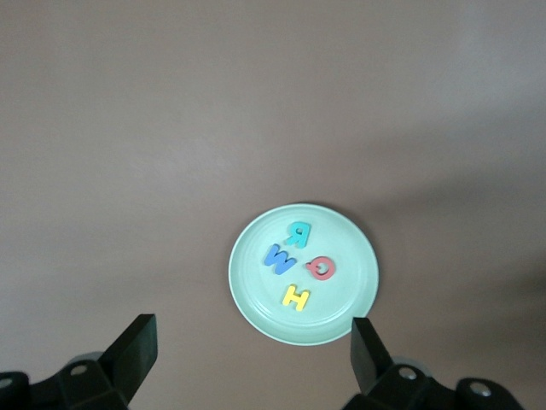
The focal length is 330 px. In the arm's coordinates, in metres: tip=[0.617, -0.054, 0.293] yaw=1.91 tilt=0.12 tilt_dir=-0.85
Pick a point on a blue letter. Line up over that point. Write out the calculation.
Blue letter: at (275, 256)
Where the gripper would land: (291, 226)
Error right in the picture ≈ -0.023 m
Error up in the picture ≈ -0.043 m
Picture right, in the arm's axes = (cos(yaw), sin(yaw)) = (cos(1.91), sin(1.91)) = (-0.333, 0.943)
Picture up, in the arm's axes = (-sin(yaw), cos(yaw)) = (-0.943, -0.333)
Move = error right · picture right + error up · picture up = -0.023 · (-0.333, 0.943) + (-0.043) · (-0.943, -0.333) = (0.048, -0.007) m
New position = tip + move = (0.617, -0.054) + (0.048, -0.007) = (0.665, -0.061) m
Distance to move = √(0.048² + (-0.007)²) = 0.049 m
Lined up to begin with (within 0.02 m)? 0.049 ≥ 0.02, so no
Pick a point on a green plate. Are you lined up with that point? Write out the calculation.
Green plate: at (339, 296)
Where the gripper would land: (291, 226)
Error right in the picture ≈ 0.065 m
Error up in the picture ≈ -0.100 m
Picture right, in the arm's axes = (cos(yaw), sin(yaw)) = (cos(1.91), sin(1.91)) = (-0.333, 0.943)
Picture up, in the arm's axes = (-sin(yaw), cos(yaw)) = (-0.943, -0.333)
Move = error right · picture right + error up · picture up = 0.065 · (-0.333, 0.943) + (-0.100) · (-0.943, -0.333) = (0.073, 0.095) m
New position = tip + move = (0.617, -0.054) + (0.073, 0.095) = (0.690, 0.041) m
Distance to move = √(0.073² + 0.095²) = 0.120 m
Lined up (within 0.02 m)? 0.120 ≥ 0.02, so no
